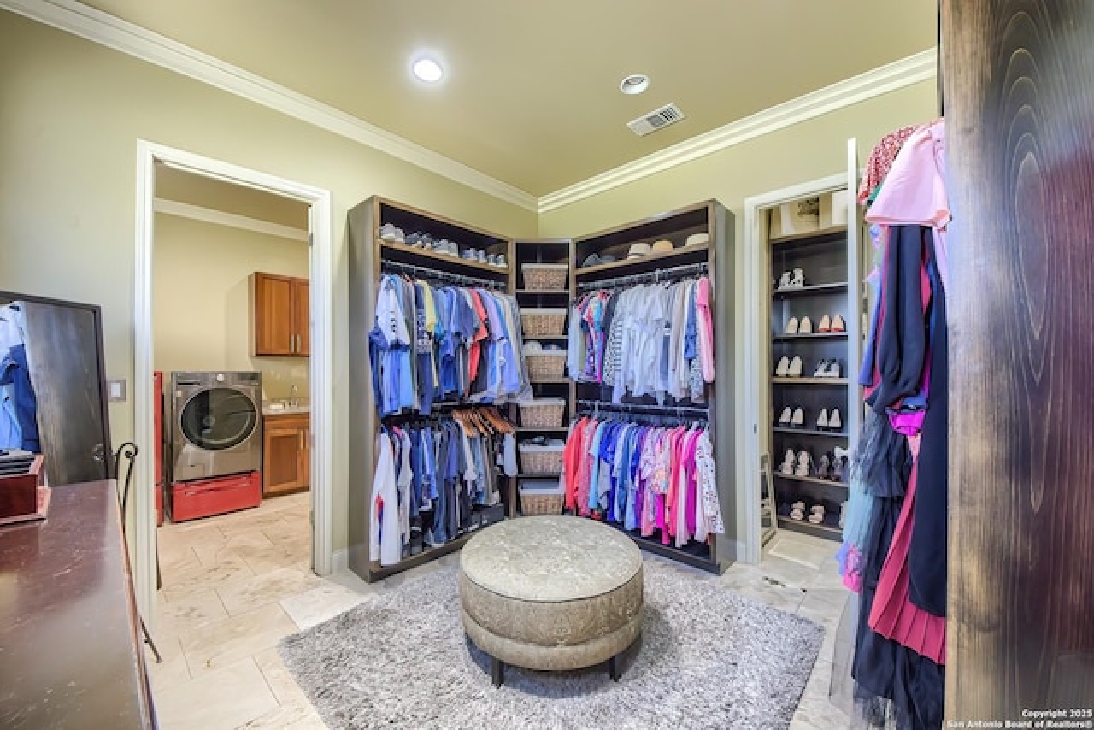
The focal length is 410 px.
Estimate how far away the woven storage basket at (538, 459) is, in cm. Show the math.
Opposite edges: (518, 457), (562, 457)
True size ≈ 34.6 cm
Size in pixels = 562 - 518 = 44 px
Depth = focal length × true size / size in pixels = 410 × 34.6 / 44 = 322.4 cm
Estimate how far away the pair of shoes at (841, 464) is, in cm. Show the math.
Opposite edges: (841, 446), (838, 481)
True size ≈ 26.9 cm
Size in pixels = √((841 - 838)² + (481 - 446)²) = 35 px
Depth = focal length × true size / size in pixels = 410 × 26.9 / 35 = 315.1 cm
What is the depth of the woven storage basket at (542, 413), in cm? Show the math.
Opposite edges: (518, 412), (565, 412)
True size ≈ 36.9 cm
Size in pixels = 565 - 518 = 47 px
Depth = focal length × true size / size in pixels = 410 × 36.9 / 47 = 321.9 cm
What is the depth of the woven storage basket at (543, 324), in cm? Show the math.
Opposite edges: (520, 321), (566, 321)
True size ≈ 37.2 cm
Size in pixels = 566 - 520 = 46 px
Depth = focal length × true size / size in pixels = 410 × 37.2 / 46 = 331.6 cm
